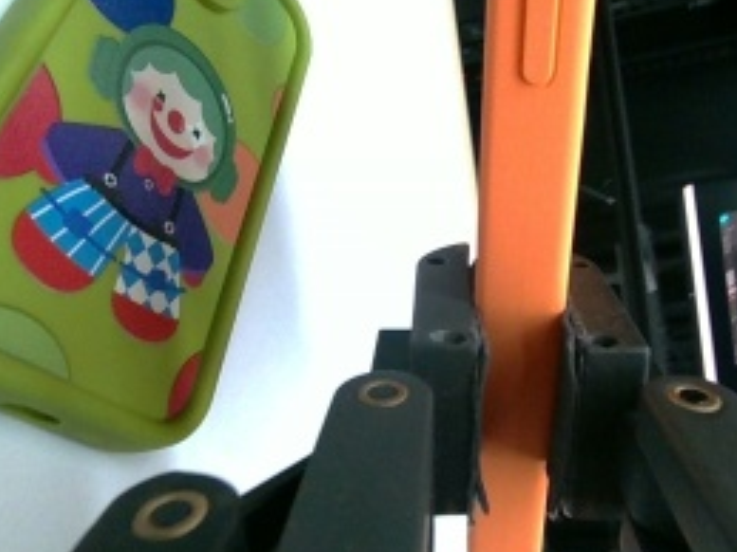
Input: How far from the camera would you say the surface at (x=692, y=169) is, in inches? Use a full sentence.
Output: Looking through the camera, the surface at (x=692, y=169) is about 45.2 in away.
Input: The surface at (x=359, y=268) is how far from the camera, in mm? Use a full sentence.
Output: The z-distance from the camera to the surface at (x=359, y=268) is 261 mm.
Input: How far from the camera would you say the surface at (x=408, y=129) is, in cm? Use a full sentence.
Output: The surface at (x=408, y=129) sits 32.8 cm from the camera.
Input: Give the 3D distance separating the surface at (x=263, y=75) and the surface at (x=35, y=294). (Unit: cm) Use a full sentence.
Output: The surface at (x=35, y=294) lies at a distance from the surface at (x=263, y=75) of about 10.0 cm.
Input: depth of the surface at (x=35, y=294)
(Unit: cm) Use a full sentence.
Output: Looking through the camera, the surface at (x=35, y=294) is about 12.0 cm away.
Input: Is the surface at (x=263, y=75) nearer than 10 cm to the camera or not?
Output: No.
